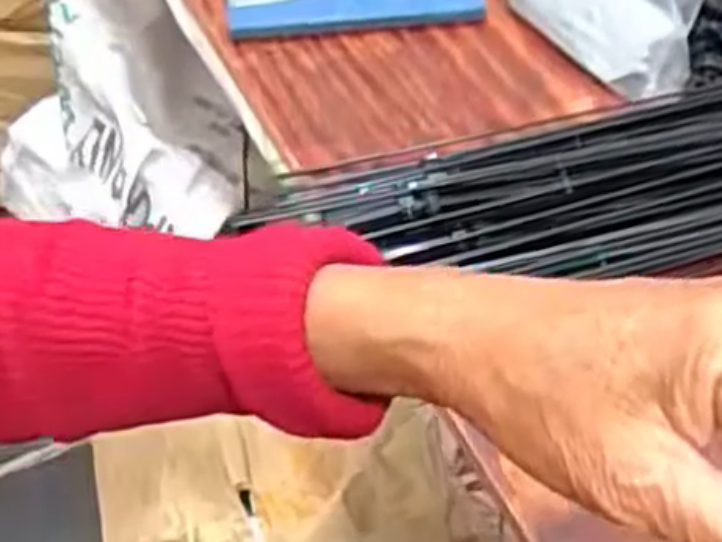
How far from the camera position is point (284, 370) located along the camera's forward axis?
30.8 cm

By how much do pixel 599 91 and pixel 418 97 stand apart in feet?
0.359

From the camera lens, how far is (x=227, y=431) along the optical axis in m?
0.951

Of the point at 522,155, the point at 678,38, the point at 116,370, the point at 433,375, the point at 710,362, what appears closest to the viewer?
the point at 710,362

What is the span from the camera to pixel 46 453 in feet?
4.344

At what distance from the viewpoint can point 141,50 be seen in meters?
1.071

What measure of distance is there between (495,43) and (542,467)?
441 millimetres

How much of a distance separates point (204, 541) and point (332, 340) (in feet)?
2.232

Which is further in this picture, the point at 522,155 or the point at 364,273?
the point at 522,155

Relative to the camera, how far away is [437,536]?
2.656 ft

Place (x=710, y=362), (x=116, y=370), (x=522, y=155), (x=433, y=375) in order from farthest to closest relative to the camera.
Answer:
(x=522, y=155)
(x=116, y=370)
(x=433, y=375)
(x=710, y=362)

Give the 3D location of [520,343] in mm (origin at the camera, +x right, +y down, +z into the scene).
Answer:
(42, 19, 276)

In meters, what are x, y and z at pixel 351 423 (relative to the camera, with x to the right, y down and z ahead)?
(-0.003, 0.048, 0.336)

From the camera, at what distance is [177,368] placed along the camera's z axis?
330 mm

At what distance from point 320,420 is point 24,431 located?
0.350 feet

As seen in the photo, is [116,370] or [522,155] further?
[522,155]

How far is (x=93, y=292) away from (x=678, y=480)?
0.186m

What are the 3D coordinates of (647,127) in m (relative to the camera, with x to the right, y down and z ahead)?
(0.155, -0.077, 0.560)

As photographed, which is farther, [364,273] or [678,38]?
[678,38]

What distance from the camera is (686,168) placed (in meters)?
0.533

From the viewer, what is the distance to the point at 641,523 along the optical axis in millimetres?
260

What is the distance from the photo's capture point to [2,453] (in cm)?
131.4

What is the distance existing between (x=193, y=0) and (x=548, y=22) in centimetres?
22.2
